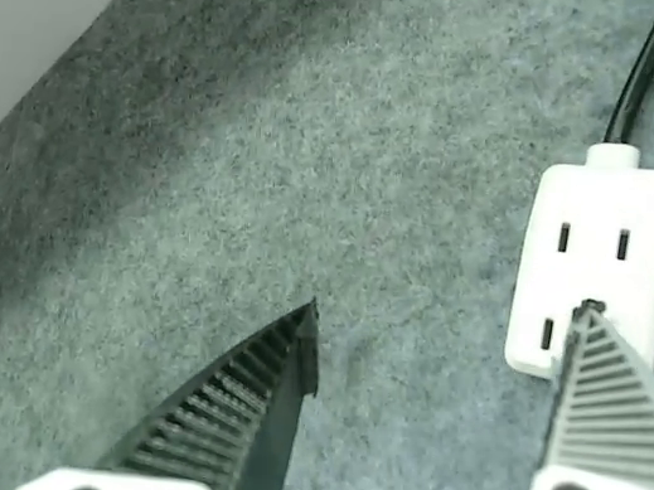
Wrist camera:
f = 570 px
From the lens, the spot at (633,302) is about 116 millimetres away.
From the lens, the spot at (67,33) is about 269 millimetres away.
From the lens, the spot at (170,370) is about 195 millimetres away.
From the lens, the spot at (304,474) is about 163 millimetres away.
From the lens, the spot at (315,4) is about 204 millimetres away.
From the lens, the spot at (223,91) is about 215 millimetres away.
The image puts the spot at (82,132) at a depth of 249 millimetres.
